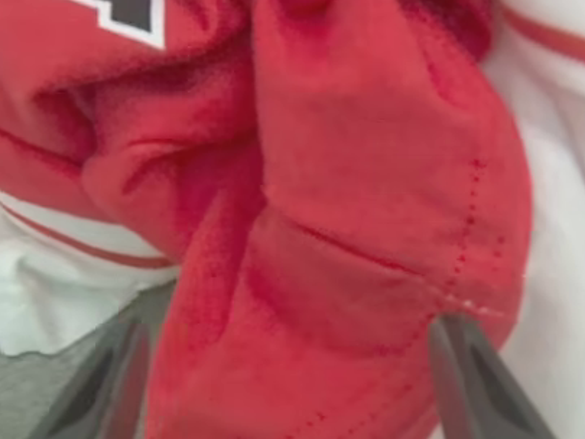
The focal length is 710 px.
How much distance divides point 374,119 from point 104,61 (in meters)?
0.048

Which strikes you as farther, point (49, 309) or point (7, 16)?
point (49, 309)

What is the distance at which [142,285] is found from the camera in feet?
0.532

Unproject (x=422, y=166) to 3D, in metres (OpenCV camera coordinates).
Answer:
(0.019, -0.008, 0.107)

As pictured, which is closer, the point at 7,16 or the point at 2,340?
the point at 7,16

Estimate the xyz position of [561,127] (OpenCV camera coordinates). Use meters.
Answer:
(0.043, -0.015, 0.116)

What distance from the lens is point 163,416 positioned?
12.0 cm

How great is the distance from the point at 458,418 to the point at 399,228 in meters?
0.032

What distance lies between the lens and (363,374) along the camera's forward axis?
11.2 cm

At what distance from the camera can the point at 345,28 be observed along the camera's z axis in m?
0.112

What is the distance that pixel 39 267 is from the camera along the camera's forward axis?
152 mm

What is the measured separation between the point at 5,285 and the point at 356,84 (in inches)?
3.53

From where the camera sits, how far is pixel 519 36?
0.380 feet

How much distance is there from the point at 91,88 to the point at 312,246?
0.166 ft

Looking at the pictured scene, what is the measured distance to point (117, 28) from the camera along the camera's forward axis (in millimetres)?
122

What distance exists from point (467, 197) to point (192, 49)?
2.05 inches

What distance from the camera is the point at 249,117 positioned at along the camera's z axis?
0.128 metres

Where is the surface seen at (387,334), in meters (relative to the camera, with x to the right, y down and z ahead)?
(0.015, 0.019, 0.111)

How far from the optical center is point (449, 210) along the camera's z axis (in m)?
0.107

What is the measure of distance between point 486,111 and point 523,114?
1.0 cm
